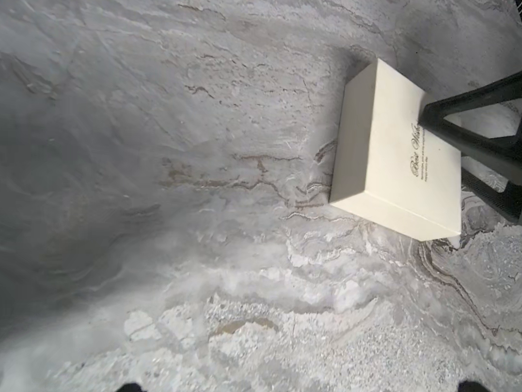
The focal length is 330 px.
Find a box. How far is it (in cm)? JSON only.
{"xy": [399, 168], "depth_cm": 21.9}
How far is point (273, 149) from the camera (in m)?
0.205
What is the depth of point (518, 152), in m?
0.217
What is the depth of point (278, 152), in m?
0.207
